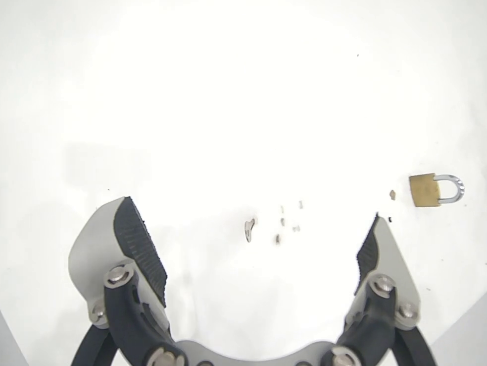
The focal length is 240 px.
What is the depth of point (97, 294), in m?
0.087
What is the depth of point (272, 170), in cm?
24.9
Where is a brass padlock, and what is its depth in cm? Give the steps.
Location: (426, 192)
Edges: (436, 175), (439, 205)
Apparent span = √((439 − 436)² + (205 − 175)²) = 30 px
Real span ≈ 4.0 cm
Distance = focal length × real span / apparent span = 240 × 4.0 / 30 = 32.0 cm
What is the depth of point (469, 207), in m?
0.381
